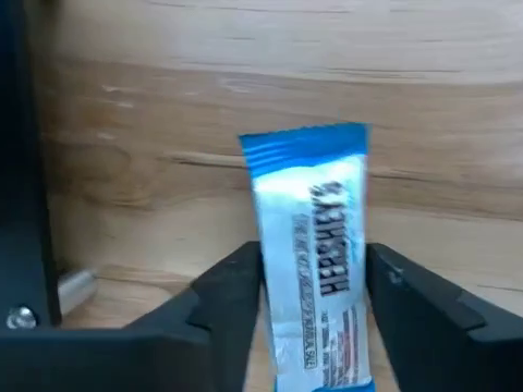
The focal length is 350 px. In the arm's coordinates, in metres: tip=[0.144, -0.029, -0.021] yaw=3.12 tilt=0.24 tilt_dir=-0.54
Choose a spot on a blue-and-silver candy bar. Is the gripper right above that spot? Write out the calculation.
Blue-and-silver candy bar: pixel (317, 256)
Spot straight below the gripper: (320, 260)
Gap right in the picture ~ 0.002 m
Gap up in the picture ~ 0.009 m
Picture right, in the arm's axes = (cos(yaw), sin(yaw)) = (cos(3.12), sin(3.12)) = (-1.000, 0.022)
Picture up, in the arm's axes = (-sin(yaw), cos(yaw)) = (-0.022, -1.000)
Move = gap right * picture right + gap up * picture up = 0.002 * (-1.000, 0.022) + 0.009 * (-0.022, -1.000) = (-0.002, -0.009) m
Target = tip + move = (0.144, -0.029) + (-0.002, -0.009) = (0.142, -0.038) m
Distance to move = sqrt((-0.002)**2 + (-0.009)**2) = 0.009 m
Lined up (within 0.02 m)? 0.009 < 0.02, so yes
